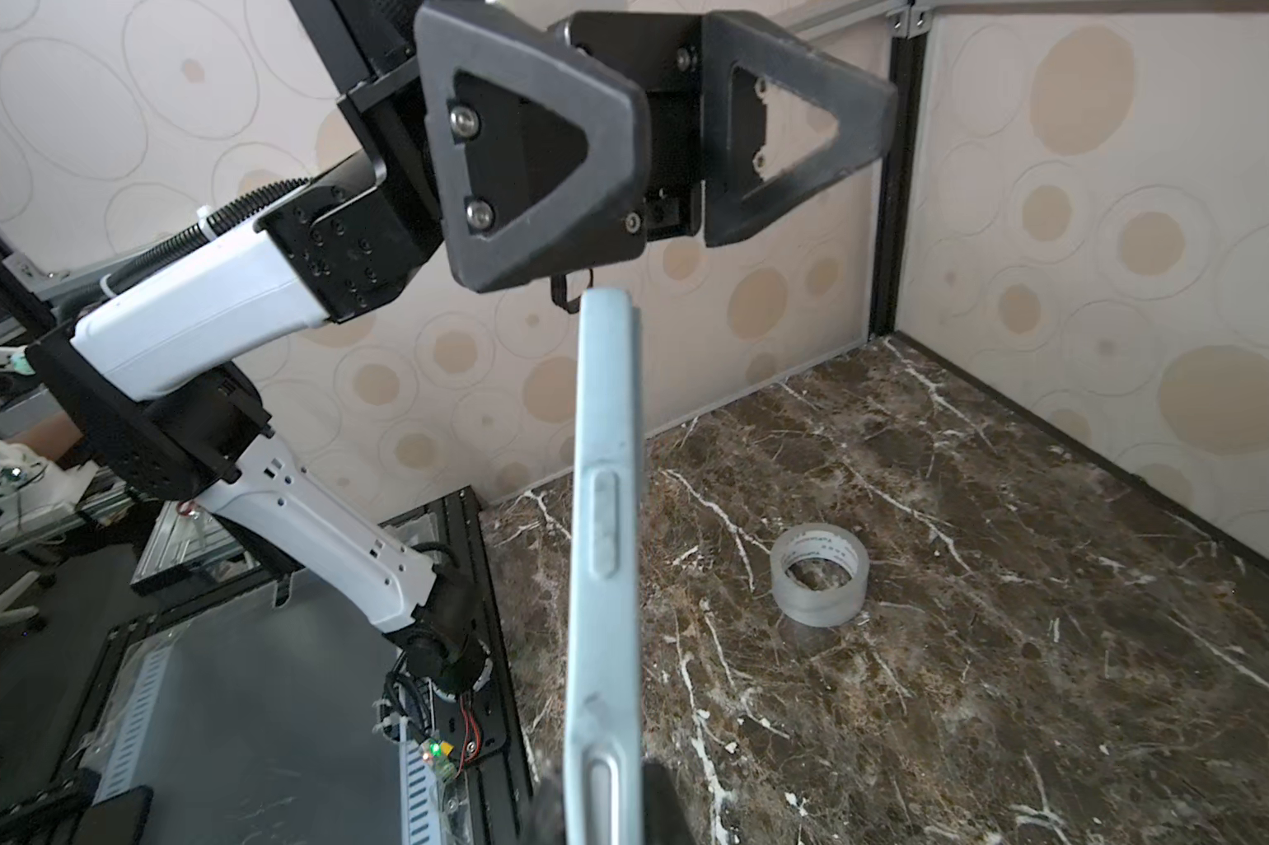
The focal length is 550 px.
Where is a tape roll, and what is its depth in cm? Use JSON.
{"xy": [824, 607], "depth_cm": 56.0}
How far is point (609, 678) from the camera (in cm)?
7.7
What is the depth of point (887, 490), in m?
0.677
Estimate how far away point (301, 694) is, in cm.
67.8
